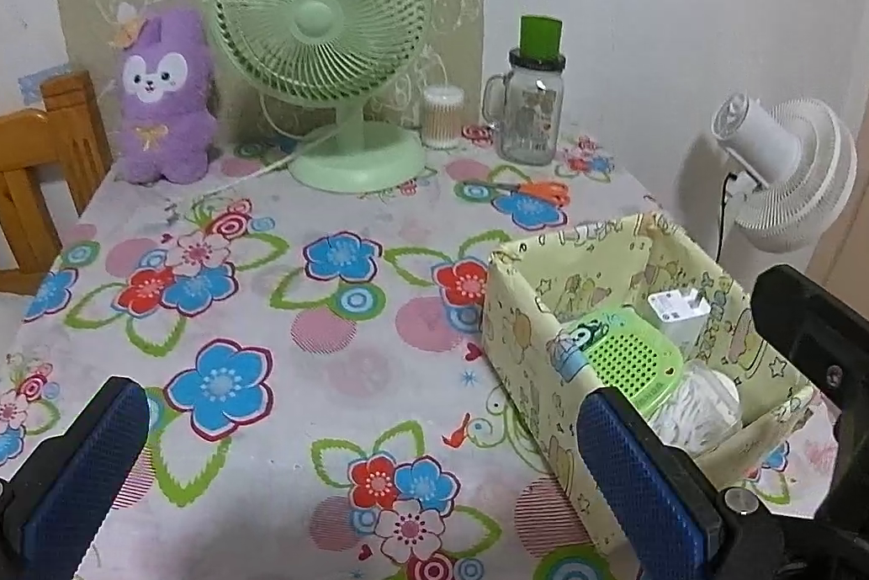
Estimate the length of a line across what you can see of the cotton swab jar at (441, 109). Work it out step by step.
Physical size ≈ 8.6 cm
Edge pixels: (440, 148), (443, 84)
Apparent size = √((443 - 440)² + (148 - 84)²) = 64 px
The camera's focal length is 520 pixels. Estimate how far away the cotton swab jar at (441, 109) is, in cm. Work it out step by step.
Distance = focal length × physical size / apparent size = 520 × 8.6 / 64 = 69.9 cm
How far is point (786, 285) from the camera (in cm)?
9.0
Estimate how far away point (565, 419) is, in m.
0.26
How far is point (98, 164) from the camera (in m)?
0.67
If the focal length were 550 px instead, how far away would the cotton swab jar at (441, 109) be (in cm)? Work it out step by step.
Distance = focal length × physical size / apparent size = 550 × 8.6 / 64 = 73.9 cm
